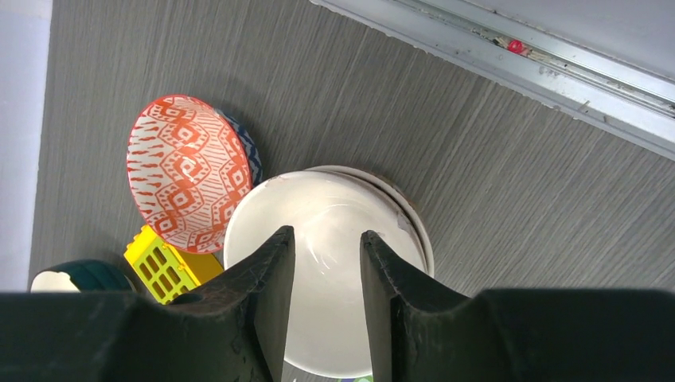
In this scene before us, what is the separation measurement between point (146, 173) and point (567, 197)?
30.2 cm

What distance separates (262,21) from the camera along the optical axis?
26.1cm

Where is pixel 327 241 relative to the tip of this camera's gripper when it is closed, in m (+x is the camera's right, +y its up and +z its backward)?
(-0.001, -0.013, -0.083)

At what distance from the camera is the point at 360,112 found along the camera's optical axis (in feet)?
0.81

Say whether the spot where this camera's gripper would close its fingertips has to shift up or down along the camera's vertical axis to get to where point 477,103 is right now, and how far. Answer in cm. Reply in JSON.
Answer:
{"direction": "up", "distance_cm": 7.6}

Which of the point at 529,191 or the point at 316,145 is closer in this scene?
the point at 529,191

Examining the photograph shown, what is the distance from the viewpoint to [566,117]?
0.20m

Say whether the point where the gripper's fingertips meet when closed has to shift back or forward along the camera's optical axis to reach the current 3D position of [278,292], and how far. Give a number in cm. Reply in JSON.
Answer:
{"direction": "back", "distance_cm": 4.9}

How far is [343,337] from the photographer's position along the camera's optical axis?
0.20m

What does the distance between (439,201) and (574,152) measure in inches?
3.30

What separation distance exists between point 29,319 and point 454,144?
228 millimetres

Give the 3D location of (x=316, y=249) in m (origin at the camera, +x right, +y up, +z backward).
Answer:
(-0.011, -0.037, -0.233)

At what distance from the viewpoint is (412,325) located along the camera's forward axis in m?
0.05

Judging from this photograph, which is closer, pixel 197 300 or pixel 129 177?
pixel 197 300

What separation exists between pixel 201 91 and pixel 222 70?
29 millimetres

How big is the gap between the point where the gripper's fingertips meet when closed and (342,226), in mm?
81

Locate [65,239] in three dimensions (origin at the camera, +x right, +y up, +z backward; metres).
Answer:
(-0.329, -0.055, -0.419)

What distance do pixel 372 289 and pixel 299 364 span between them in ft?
0.40

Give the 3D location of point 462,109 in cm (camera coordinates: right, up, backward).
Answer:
(8.3, 5.5, -22.1)

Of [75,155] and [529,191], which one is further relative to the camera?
[75,155]

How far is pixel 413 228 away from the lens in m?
0.19

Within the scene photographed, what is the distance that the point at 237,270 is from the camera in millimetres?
95

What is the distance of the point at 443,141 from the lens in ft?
0.75

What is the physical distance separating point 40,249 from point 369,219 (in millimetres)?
468

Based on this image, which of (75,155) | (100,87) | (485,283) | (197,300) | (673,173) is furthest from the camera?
(75,155)

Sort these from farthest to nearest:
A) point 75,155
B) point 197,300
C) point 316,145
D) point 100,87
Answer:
point 75,155
point 100,87
point 316,145
point 197,300

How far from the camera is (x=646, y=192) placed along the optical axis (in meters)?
0.19
